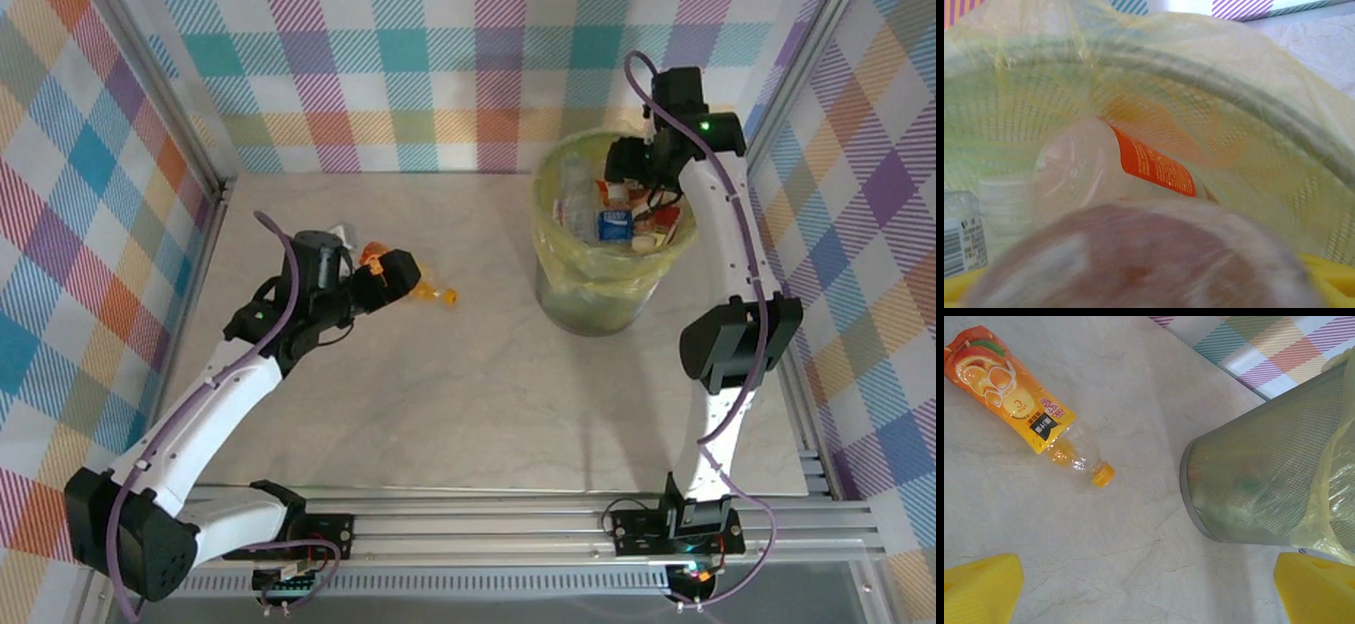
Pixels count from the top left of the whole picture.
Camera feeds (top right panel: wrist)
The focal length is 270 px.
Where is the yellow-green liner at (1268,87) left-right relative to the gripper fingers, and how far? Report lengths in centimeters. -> 3.0 centimeters right or so.
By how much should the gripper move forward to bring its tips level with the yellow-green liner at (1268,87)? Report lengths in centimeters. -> Still 0.8 centimeters.
